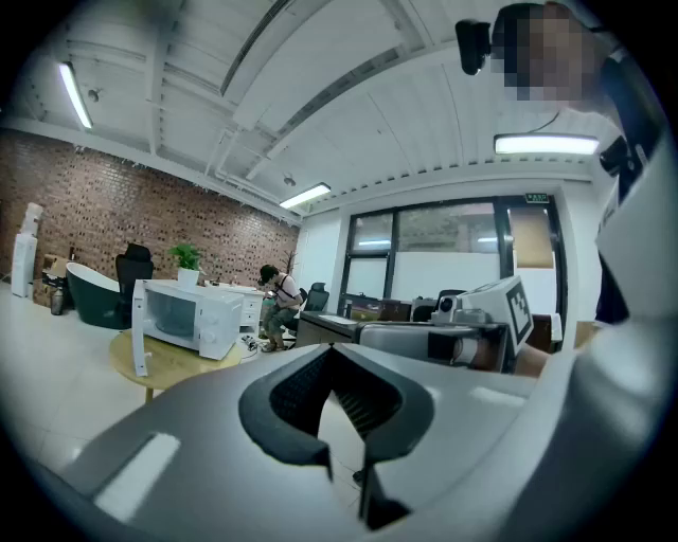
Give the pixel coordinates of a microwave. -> (195,315)
